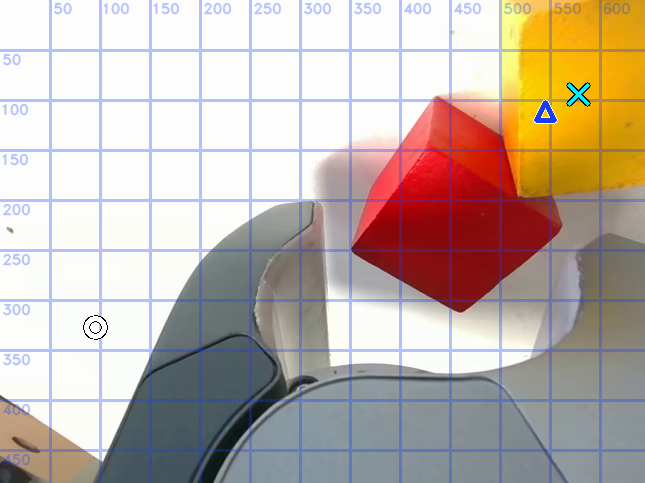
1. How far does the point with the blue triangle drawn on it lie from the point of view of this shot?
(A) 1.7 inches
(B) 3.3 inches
B
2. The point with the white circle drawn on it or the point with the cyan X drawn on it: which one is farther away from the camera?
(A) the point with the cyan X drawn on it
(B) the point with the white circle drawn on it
B
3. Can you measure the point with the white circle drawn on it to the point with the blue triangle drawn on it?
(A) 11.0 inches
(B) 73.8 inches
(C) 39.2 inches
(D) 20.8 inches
A
